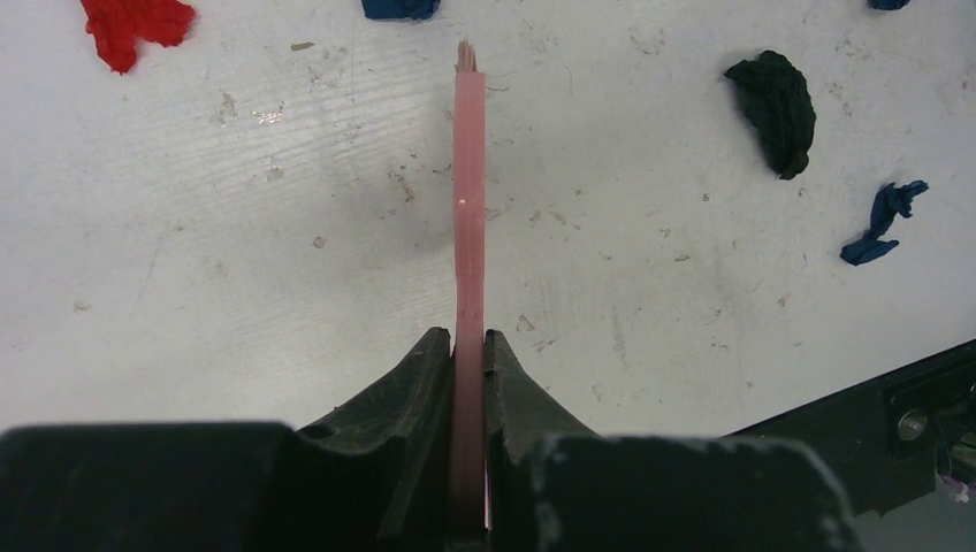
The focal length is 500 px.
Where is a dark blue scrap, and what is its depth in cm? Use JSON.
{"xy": [892, 200], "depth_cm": 36.1}
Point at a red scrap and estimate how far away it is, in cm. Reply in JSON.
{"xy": [113, 23], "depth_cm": 24.9}
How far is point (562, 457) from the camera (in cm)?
3.3
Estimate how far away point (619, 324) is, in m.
0.355
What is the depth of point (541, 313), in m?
0.341
